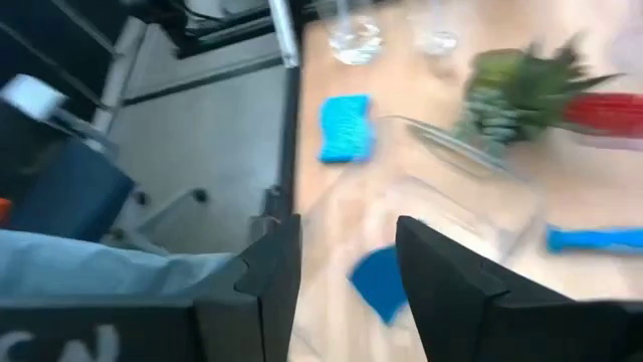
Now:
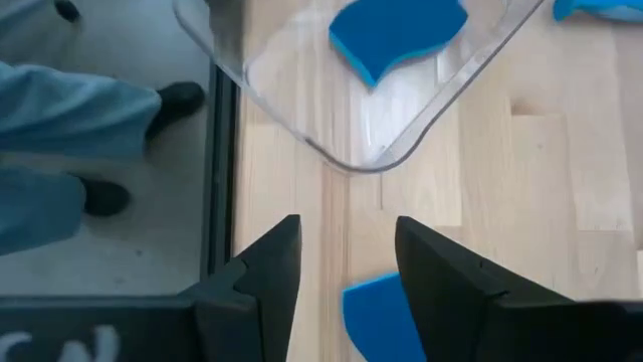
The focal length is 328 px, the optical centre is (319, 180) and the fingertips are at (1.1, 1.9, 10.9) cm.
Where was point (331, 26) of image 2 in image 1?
[350, 279]
